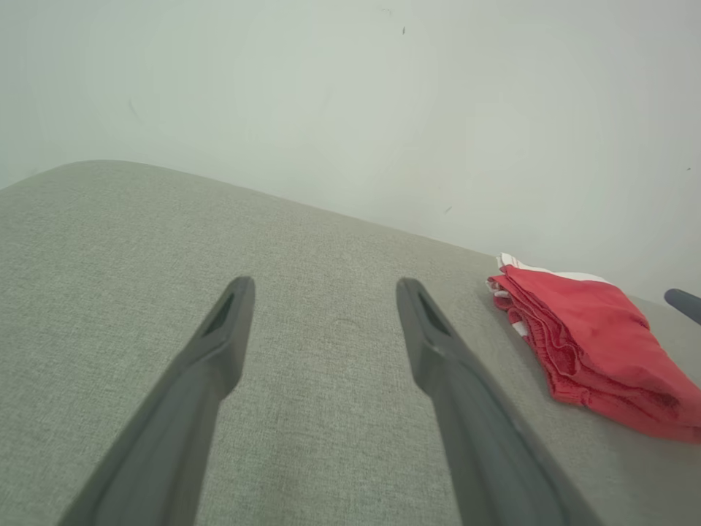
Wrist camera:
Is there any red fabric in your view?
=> Yes, there is.
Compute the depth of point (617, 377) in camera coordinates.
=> That's 26.6 centimetres.
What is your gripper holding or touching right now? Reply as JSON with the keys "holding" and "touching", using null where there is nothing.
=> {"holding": null, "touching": null}
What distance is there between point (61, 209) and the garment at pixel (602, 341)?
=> I'd say 48.7 centimetres.
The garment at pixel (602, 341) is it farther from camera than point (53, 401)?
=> yes
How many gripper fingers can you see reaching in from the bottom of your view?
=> You can see two gripper fingers.
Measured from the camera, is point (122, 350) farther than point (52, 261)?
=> no
